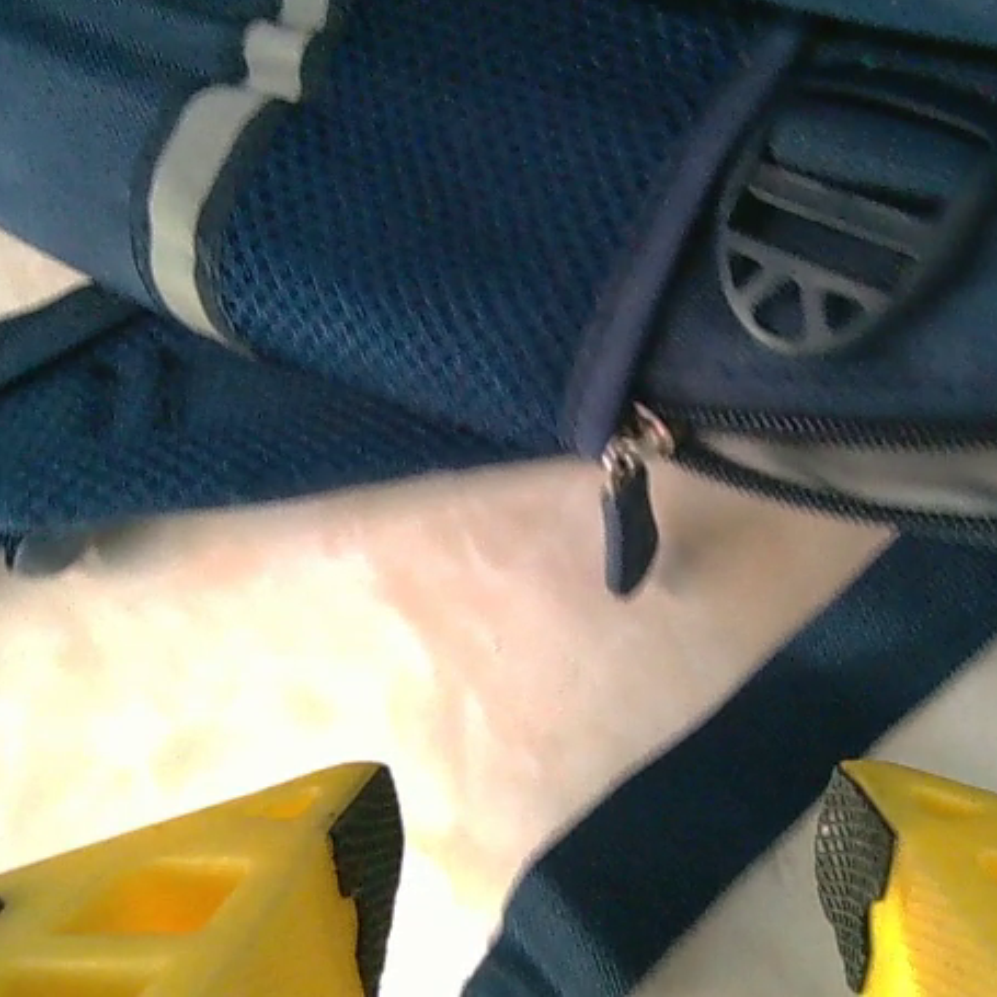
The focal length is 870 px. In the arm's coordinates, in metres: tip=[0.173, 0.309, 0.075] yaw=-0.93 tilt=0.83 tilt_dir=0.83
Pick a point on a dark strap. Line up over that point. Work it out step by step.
Dark strap: pixel (787, 735)
Where the gripper would land: (687, 804)
Error right in the picture ≈ 0.018 m
Error up in the picture ≈ 0.011 m
Picture right, in the arm's axes = (cos(yaw), sin(yaw)) = (cos(-0.93), sin(-0.93)) = (0.598, -0.802)
Picture up, in the arm's axes = (-sin(yaw), cos(yaw)) = (0.802, 0.598)
Move = error right × picture right + error up × picture up = 0.018 × (0.598, -0.802) + 0.011 × (0.802, 0.598) = (0.020, -0.008) m
Goal = tip + move = (0.173, 0.309) + (0.020, -0.008) = (0.193, 0.301) m
Distance to move = √(0.020² + (-0.008)²) = 0.022 m
Lined up before moving (within 0.02 m)? 0.022 ≥ 0.02, so no
